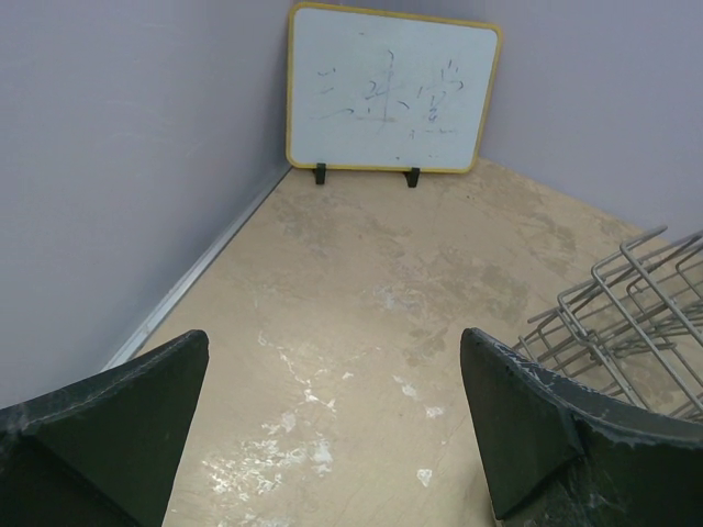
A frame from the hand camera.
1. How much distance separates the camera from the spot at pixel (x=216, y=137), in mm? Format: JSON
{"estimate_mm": 507}
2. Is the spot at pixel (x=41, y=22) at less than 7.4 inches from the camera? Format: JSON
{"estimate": false}
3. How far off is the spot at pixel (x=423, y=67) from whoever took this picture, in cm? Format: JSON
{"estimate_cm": 59.8}
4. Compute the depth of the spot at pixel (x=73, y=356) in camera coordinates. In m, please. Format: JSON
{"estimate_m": 0.435}
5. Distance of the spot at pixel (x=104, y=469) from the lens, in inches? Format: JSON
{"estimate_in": 3.4}
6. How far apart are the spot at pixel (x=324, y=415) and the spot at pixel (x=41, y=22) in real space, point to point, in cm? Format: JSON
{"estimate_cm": 40.8}
